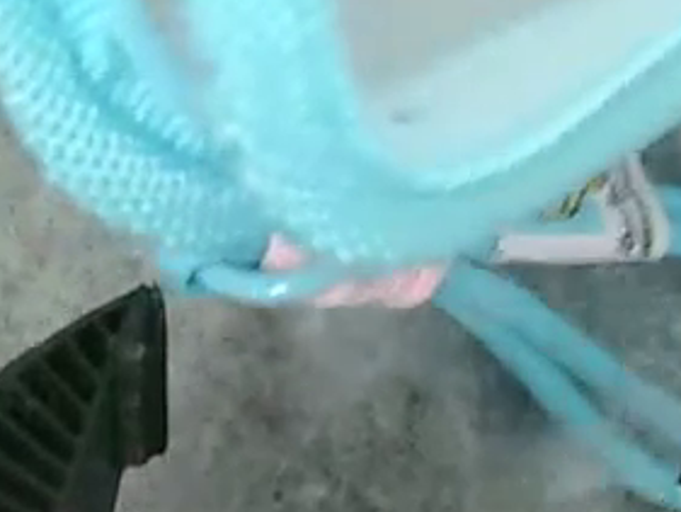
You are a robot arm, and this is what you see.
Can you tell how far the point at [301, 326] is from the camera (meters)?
0.162 m.
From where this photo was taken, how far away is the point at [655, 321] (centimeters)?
17.7 cm.
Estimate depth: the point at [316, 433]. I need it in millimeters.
The depth is 164 mm.
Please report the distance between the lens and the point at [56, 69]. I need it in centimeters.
About 9.3 cm.
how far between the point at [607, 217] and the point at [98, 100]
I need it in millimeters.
Roughly 96 mm in a straight line.
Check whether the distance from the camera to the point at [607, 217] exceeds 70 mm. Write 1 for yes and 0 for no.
1
